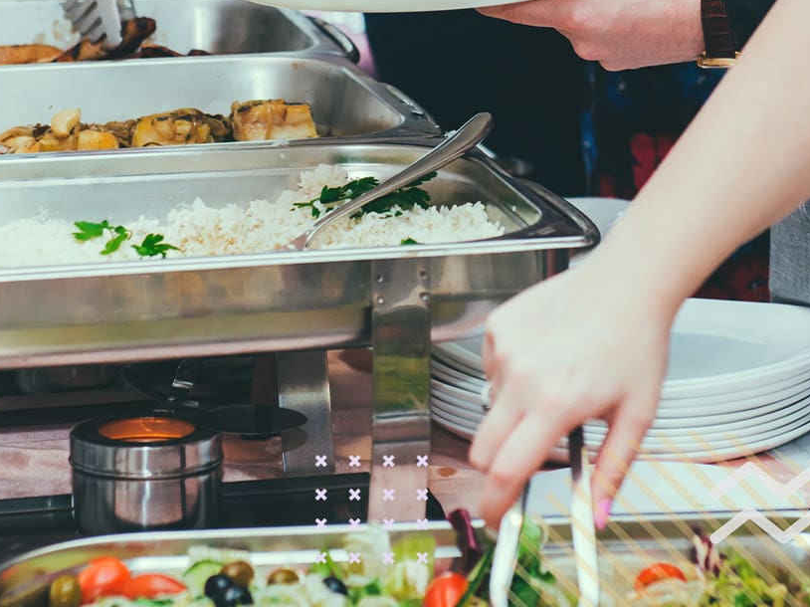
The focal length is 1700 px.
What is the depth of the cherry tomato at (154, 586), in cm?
94.3
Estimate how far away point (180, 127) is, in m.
1.596
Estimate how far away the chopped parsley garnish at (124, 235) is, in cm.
122.4
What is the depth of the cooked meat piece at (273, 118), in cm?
160.1
